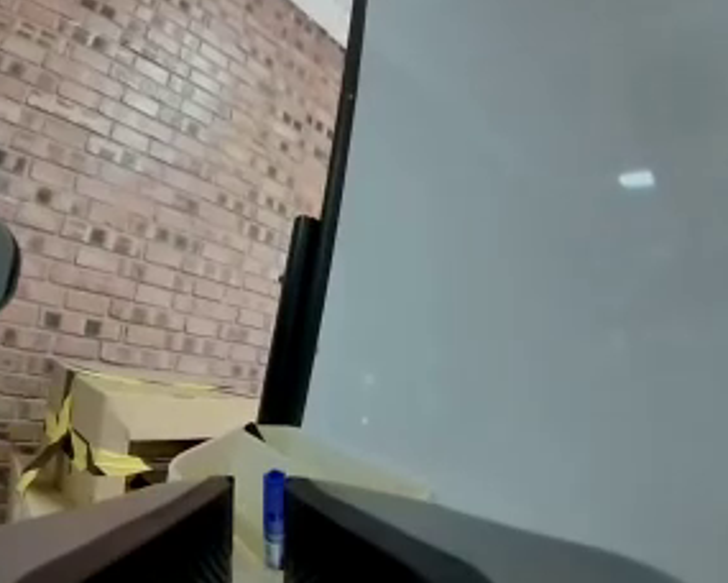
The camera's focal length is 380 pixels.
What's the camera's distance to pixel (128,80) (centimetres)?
88.5cm
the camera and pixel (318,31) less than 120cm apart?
no
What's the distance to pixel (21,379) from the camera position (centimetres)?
68.4cm
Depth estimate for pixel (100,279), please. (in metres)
0.852m
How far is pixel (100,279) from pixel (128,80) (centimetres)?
59.1cm
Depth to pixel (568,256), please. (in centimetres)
19.8cm
